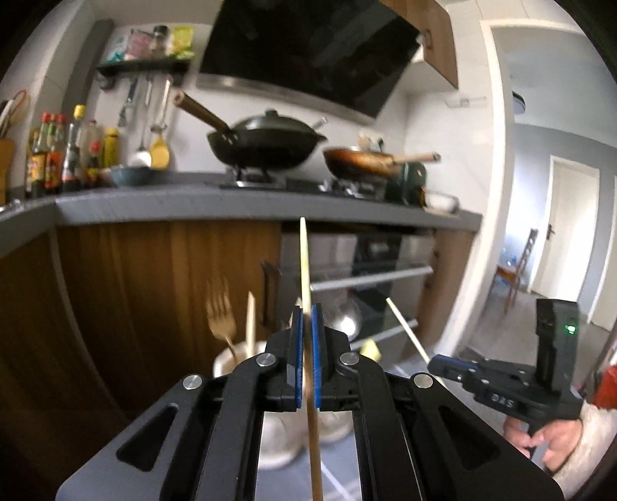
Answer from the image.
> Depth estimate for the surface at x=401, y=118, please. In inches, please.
Approximately 49.8 in.
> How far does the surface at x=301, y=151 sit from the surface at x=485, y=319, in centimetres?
Approximately 208.1 cm.
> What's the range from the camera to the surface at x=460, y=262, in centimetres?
Approximately 98.9 cm.
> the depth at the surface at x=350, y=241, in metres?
Approximately 0.585 m.
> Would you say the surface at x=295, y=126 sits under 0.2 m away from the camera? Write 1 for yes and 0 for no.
0
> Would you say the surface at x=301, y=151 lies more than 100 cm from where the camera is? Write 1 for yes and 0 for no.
0
